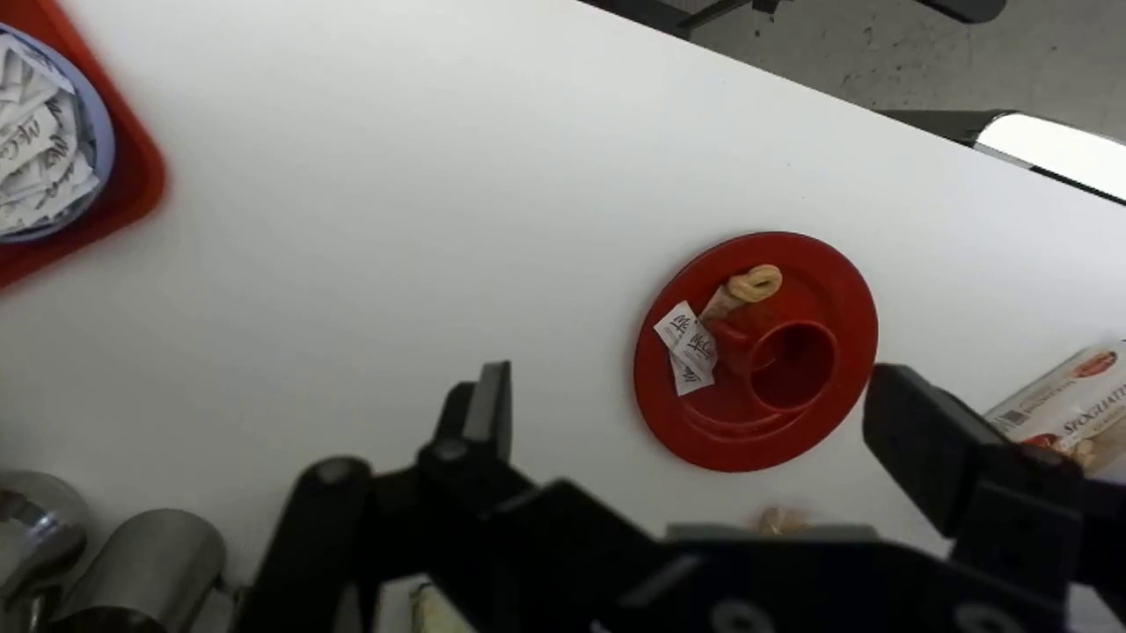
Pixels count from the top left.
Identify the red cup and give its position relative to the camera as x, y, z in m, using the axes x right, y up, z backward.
(0.234, -0.050, -0.658)
